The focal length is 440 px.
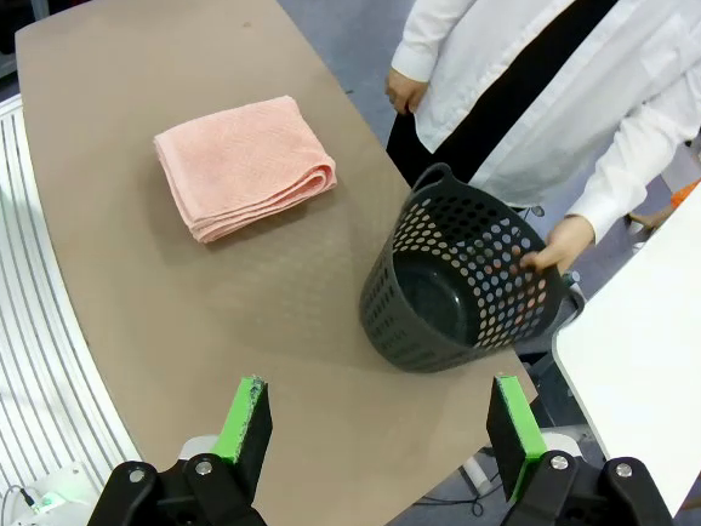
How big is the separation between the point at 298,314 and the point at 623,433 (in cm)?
70.1

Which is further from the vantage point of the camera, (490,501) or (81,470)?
(490,501)

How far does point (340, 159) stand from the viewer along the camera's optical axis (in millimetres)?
765

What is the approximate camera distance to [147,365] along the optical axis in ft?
1.830

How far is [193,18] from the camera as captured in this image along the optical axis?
805 mm

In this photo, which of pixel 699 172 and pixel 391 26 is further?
pixel 699 172

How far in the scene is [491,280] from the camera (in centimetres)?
65.2

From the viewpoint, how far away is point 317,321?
64.8cm

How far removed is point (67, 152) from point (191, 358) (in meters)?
0.420

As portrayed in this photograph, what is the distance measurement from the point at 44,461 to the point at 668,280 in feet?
4.707

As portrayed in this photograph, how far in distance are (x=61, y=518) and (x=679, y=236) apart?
1.559m

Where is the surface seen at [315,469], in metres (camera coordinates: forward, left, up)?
(0.568, 0.050, -0.288)

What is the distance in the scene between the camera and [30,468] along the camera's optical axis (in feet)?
1.782

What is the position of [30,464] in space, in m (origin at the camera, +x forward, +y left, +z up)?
(0.546, 0.545, -0.335)

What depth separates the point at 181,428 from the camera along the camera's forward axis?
0.540 meters

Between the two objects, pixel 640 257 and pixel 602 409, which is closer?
pixel 602 409

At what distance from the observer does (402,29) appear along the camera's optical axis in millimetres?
2292
